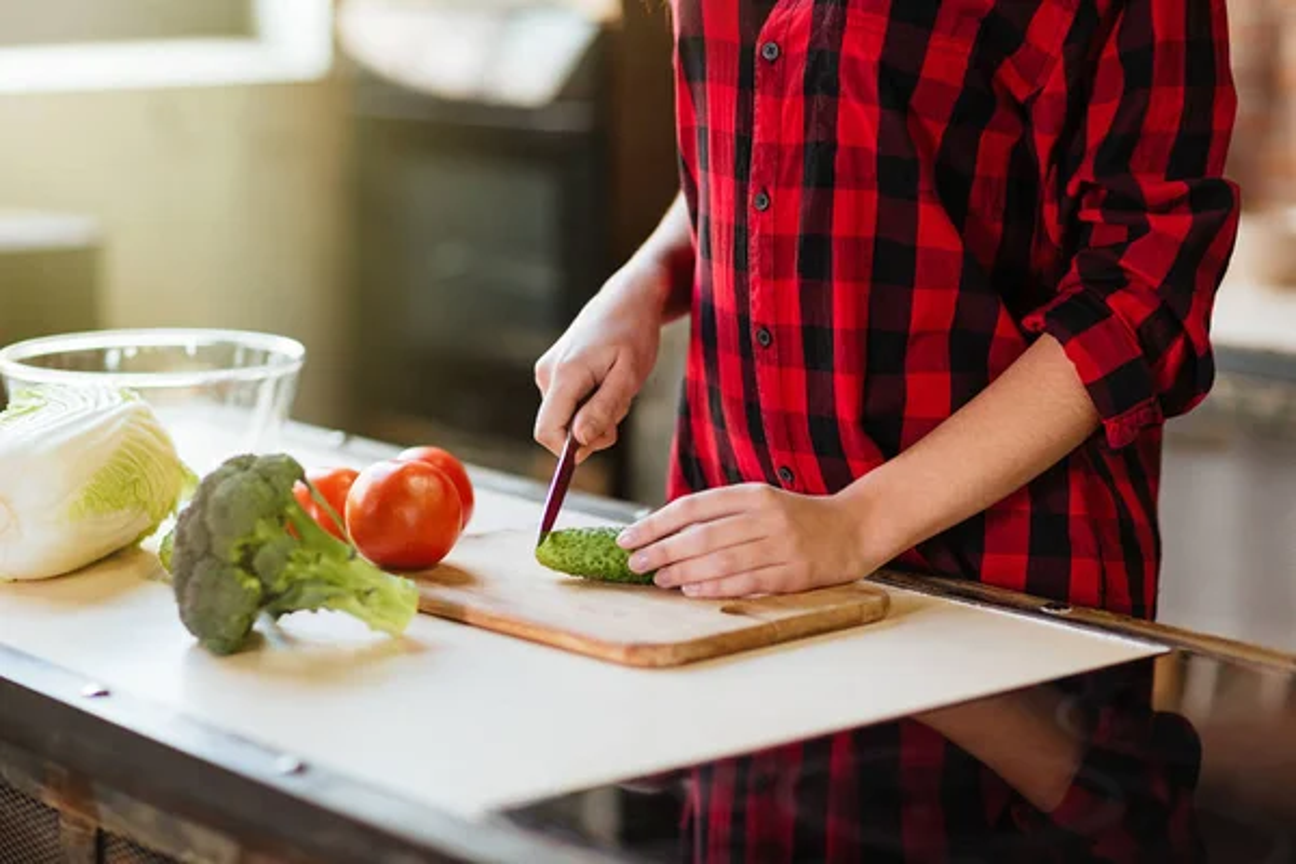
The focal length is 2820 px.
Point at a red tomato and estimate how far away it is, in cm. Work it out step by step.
Position in the image: (405, 515)
Edges: (346, 497), (461, 532)
Apparent size = sqrt((461 - 346)^2 + (532 - 497)^2) = 120 px
Real size: about 7.8 cm
Distance = focal length * real size / apparent size = 2820 * 7.8 / 120 = 183.3 cm
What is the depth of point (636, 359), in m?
2.03
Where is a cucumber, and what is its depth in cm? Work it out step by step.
Position in the image: (590, 556)
Edges: (541, 543), (653, 573)
Apparent size = sqrt((653 - 541)^2 + (573 - 543)^2) = 116 px
Real size: about 7.4 cm
Distance = focal length * real size / apparent size = 2820 * 7.4 / 116 = 179.9 cm
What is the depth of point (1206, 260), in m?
1.83
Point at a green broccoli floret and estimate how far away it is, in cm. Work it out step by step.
Position in the image: (271, 560)
Edges: (176, 525), (417, 610)
Apparent size = sqrt((417 - 176)^2 + (610 - 525)^2) = 256 px
Real size: about 15.2 cm
Distance = focal length * real size / apparent size = 2820 * 15.2 / 256 = 167.4 cm
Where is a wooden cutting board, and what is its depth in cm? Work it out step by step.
Position in the image: (623, 610)
Edges: (420, 588), (878, 618)
Apparent size = sqrt((878 - 420)^2 + (618 - 588)^2) = 459 px
Real size: about 28.4 cm
Distance = focal length * real size / apparent size = 2820 * 28.4 / 459 = 174.5 cm
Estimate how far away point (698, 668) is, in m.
1.68
